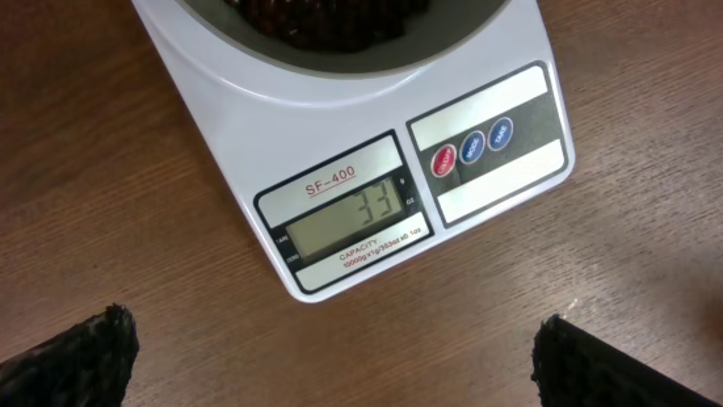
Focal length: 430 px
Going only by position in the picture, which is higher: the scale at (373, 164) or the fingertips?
the scale at (373, 164)
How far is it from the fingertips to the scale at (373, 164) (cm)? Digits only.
10
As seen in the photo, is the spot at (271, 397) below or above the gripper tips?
below
